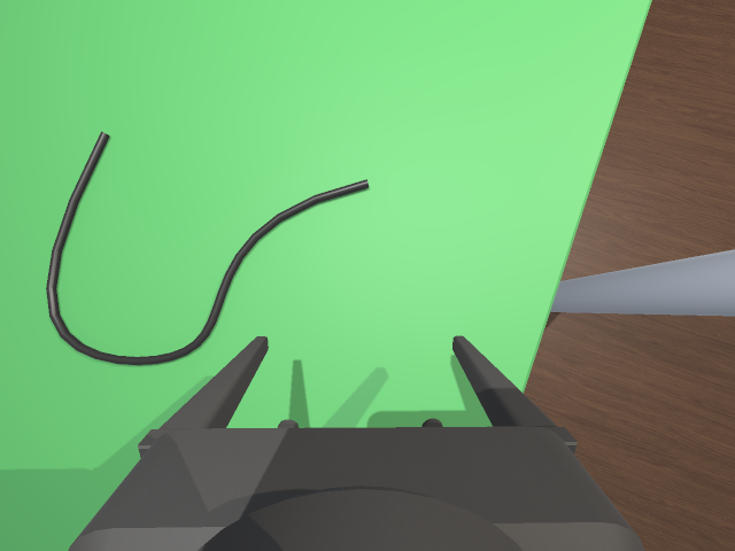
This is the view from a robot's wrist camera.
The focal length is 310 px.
Pixel (535, 382) is more remote from the camera than pixel (332, 77) by 75.4 cm.
Of pixel (453, 265) and pixel (696, 170), the camera is farther from pixel (696, 170).
The distance between the lens and pixel (91, 10) is 22.7 cm.
The Euclidean distance from pixel (535, 382) to pixel (453, 265) measures 96.0 cm.
